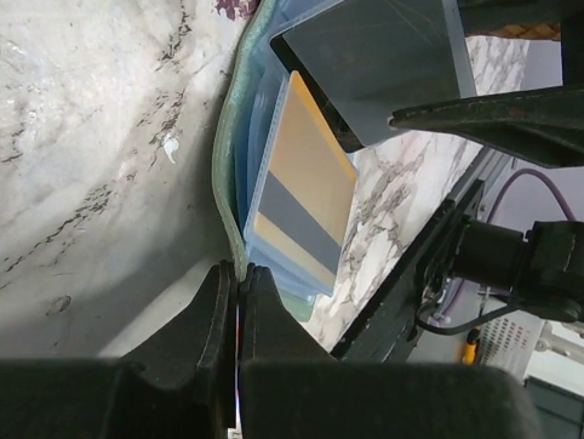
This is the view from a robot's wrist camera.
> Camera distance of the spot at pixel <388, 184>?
approximately 305 millimetres
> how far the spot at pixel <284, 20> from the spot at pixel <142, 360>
approximately 126 millimetres
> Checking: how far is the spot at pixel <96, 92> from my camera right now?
approximately 110 millimetres
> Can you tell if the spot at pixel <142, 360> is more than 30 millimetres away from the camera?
yes
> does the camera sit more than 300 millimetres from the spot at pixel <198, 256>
no
